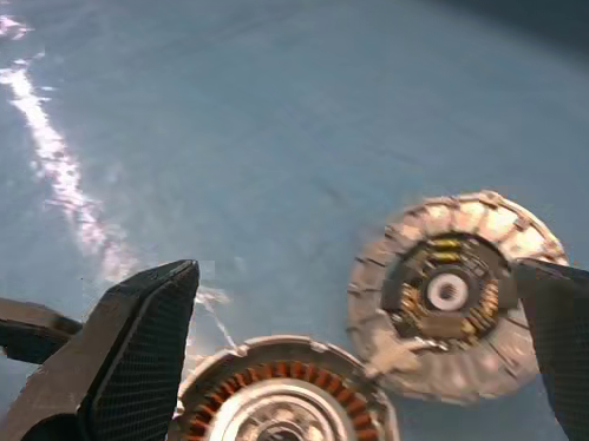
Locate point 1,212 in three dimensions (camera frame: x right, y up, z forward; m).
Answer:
(-0.214, 0.006, 0.341)

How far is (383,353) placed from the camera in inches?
7.77

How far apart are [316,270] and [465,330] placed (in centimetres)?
11.1

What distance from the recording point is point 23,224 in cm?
33.1

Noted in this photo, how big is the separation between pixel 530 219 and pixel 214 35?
0.424m

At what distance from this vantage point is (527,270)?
0.326 ft

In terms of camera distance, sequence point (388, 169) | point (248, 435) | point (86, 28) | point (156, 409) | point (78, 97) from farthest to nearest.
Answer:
1. point (86, 28)
2. point (78, 97)
3. point (388, 169)
4. point (248, 435)
5. point (156, 409)

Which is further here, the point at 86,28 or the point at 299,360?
the point at 86,28

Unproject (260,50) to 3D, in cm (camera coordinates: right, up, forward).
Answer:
(-3.5, 17.6, 48.1)

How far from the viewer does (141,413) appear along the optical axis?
7.3cm

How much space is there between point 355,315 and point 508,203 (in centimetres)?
8.4

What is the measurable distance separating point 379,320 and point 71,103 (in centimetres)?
37.4

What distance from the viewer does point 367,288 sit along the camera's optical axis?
22.0 centimetres

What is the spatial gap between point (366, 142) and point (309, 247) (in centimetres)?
11.3

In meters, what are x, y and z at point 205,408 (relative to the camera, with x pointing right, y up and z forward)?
(-0.038, -0.080, 0.198)

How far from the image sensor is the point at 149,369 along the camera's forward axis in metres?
0.076

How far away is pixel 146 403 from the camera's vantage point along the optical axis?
0.075m

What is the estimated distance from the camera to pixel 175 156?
0.371 metres

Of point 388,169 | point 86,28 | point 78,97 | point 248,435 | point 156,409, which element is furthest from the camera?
point 86,28

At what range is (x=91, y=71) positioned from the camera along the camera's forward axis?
1.584ft

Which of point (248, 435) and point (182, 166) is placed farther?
point (182, 166)

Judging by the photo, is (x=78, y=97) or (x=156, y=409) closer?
(x=156, y=409)

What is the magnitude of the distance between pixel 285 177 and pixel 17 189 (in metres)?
0.206
